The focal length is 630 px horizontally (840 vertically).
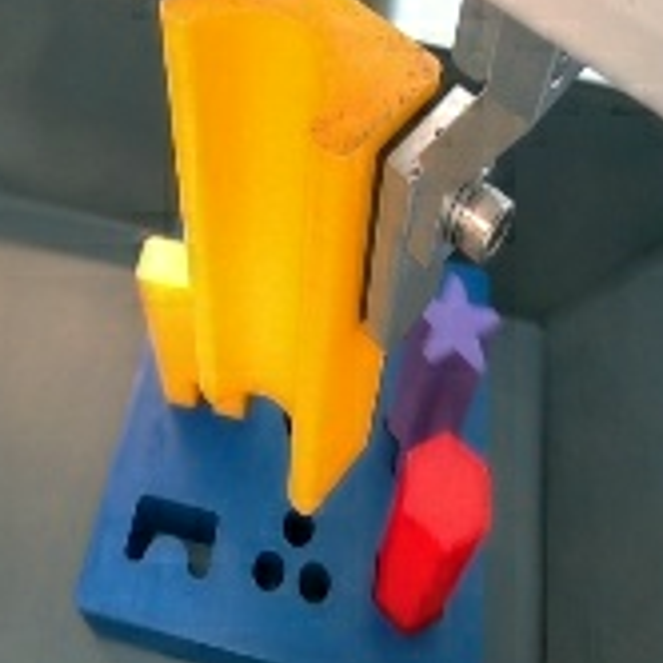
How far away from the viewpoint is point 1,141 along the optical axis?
496mm

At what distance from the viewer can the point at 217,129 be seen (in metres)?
0.136

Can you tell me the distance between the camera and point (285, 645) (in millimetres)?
341

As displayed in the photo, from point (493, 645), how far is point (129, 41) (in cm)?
38.5

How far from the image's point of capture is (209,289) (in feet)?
0.531

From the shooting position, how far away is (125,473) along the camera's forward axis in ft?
1.232

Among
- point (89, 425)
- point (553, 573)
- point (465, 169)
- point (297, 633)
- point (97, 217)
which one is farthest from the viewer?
point (97, 217)

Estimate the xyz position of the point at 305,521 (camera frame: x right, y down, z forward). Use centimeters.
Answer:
(-1.6, 8.7, 37.9)

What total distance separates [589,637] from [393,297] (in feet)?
1.039

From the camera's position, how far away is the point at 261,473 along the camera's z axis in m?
0.383

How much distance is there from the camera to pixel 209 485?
377 millimetres

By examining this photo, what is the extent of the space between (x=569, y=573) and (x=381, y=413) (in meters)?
0.138

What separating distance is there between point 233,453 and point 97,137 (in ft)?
0.752

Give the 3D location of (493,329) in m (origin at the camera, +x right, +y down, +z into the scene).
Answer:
(0.080, -0.001, 0.320)

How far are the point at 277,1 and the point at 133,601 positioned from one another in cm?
29.2

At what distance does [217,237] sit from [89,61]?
0.346 m

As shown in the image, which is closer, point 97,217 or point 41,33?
point 41,33

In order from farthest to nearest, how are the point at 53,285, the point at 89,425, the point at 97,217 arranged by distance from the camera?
the point at 97,217, the point at 53,285, the point at 89,425

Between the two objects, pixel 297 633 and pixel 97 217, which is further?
pixel 97 217

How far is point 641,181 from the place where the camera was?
42.5cm

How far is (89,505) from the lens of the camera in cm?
41.7

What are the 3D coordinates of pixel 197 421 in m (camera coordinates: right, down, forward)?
(-0.086, 0.043, 0.394)

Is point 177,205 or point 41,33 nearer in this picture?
point 41,33
